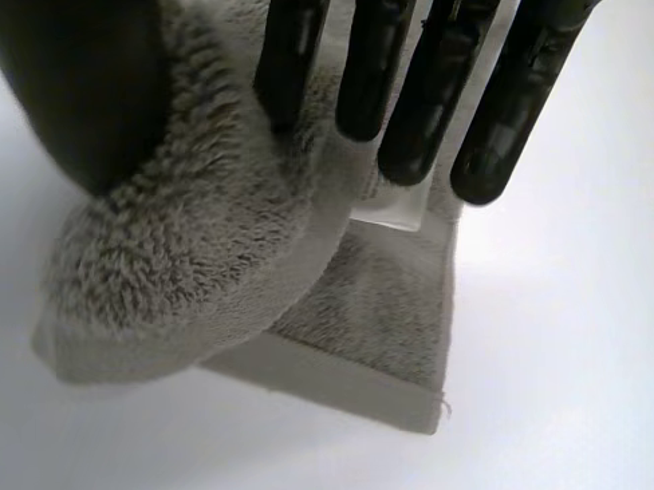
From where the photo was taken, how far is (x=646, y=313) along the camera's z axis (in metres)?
0.43

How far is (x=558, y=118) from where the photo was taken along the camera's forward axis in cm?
40.6

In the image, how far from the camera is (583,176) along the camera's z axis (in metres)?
0.41

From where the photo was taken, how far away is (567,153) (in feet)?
1.33

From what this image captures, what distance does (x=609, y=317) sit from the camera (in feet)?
1.30

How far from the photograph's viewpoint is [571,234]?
388mm

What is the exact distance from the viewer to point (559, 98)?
0.41 m
